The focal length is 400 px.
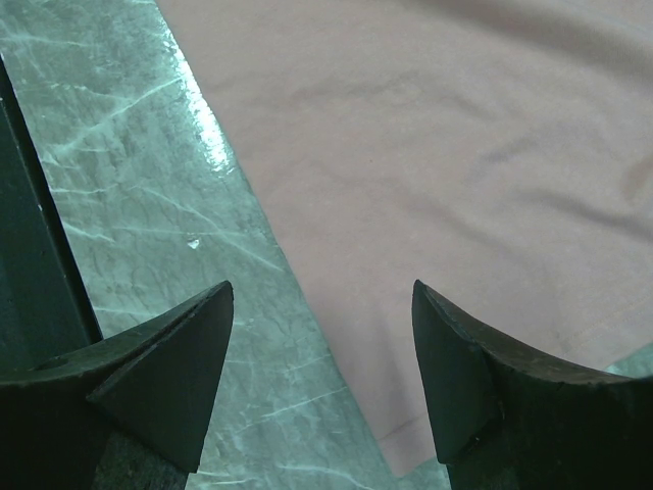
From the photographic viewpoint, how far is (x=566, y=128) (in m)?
0.229

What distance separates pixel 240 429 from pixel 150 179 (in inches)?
6.38

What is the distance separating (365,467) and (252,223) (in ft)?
0.548

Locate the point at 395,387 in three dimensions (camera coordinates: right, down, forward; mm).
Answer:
(37, 88, 244)

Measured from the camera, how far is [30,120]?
233 millimetres

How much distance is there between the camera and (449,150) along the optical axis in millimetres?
231

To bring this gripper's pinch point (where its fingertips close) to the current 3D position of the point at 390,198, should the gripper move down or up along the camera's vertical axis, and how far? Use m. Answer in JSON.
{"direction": "up", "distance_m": 0.044}

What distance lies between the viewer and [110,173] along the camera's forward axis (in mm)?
235

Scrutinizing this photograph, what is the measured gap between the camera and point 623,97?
0.745 ft

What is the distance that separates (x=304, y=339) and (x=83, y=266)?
0.462 feet

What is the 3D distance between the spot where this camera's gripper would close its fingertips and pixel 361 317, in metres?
0.097

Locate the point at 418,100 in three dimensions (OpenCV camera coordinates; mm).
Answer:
(48, -81, 228)

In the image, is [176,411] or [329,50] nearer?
[176,411]

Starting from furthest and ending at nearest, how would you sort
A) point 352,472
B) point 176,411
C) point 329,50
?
point 352,472
point 329,50
point 176,411

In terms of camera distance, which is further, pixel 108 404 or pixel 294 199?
pixel 294 199

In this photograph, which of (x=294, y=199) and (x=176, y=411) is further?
(x=294, y=199)

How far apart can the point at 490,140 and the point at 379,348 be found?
13.8 cm

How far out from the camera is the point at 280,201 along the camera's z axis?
23.5cm

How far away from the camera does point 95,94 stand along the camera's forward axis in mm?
231

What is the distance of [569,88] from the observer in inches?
8.94

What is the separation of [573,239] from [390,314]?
117 millimetres

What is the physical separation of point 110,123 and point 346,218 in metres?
0.149

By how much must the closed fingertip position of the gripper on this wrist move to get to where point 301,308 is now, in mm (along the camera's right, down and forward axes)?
(-14, 21, 92)

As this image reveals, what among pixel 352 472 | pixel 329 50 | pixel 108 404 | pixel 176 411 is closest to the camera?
pixel 108 404

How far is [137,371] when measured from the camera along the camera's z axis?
0.257 feet

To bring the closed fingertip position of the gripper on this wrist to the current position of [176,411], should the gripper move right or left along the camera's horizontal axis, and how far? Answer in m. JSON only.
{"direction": "left", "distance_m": 0.033}

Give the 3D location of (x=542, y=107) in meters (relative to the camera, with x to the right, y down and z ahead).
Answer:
(0.119, -0.078, 0.228)
